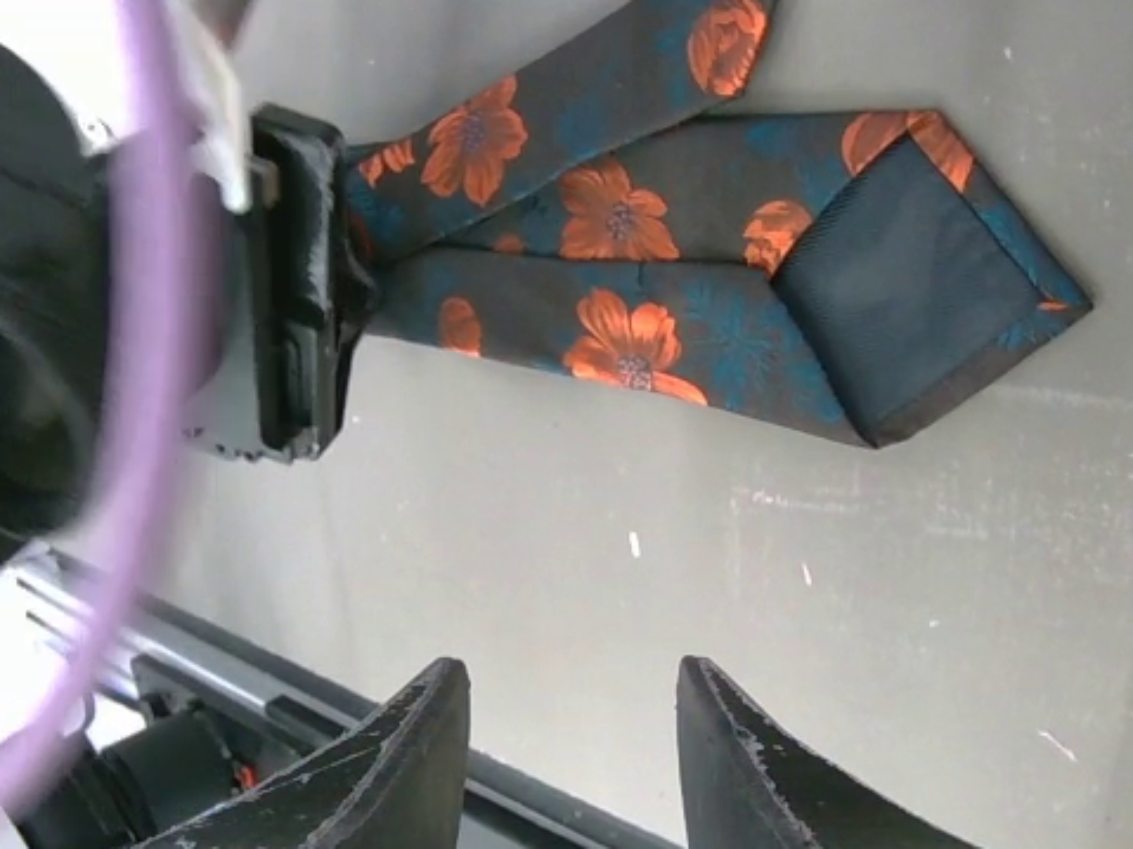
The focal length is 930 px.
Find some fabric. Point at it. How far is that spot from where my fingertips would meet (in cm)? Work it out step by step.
Where the fingertips would meet: at (570, 675), depth: about 14.9 cm
Fabric: at (826, 275), depth: about 22.7 cm
Ahead = object depth - fingertip depth = 22.7 - 14.9 = 7.8 cm
Right of the fingertips: about 6.1 cm
Down from the fingertips: about -8.8 cm
Distance = sqrt(ahead^2 + right^2 + down^2) = sqrt(7.8^2 + 6.1^2 + (-8.8)^2) = 13.2 cm
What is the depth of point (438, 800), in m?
0.115
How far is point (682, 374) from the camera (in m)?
0.261
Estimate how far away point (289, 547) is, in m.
0.451
